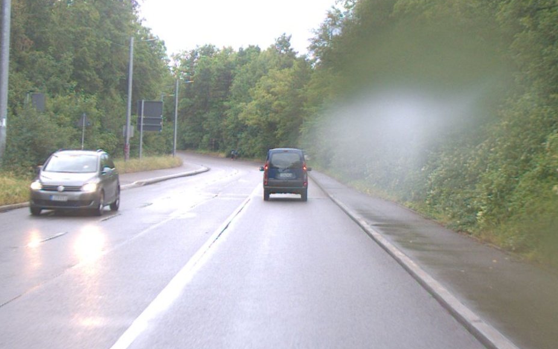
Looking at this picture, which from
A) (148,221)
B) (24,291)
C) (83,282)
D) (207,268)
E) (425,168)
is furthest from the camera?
(425,168)

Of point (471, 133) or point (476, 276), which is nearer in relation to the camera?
point (476, 276)

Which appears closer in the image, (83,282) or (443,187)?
(83,282)

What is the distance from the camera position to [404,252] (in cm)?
1466

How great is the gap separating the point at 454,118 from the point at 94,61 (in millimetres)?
45005

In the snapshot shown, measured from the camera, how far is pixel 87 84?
6828 cm

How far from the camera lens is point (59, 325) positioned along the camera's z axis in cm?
890

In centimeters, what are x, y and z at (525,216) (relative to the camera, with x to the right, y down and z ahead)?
(425, 69, 1665)

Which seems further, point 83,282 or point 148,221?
point 148,221

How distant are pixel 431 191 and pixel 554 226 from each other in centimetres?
1099

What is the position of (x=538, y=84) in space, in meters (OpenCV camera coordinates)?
(4.52, -1.49, 16.78)

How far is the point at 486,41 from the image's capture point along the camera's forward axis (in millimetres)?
20949

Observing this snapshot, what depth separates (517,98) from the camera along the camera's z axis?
20.4 m

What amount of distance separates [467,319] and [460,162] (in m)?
12.0

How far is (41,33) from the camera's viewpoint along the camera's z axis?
63.7 meters

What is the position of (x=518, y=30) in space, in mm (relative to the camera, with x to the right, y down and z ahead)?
(5161, -2953, 20777)

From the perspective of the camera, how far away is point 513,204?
50.3 feet

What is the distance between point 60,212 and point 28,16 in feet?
137

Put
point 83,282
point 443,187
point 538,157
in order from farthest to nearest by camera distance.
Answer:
point 443,187 > point 538,157 > point 83,282

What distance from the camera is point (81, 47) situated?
215 feet

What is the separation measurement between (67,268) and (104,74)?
197ft

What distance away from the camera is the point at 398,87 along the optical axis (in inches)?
1691

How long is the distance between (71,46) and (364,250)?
52533 mm
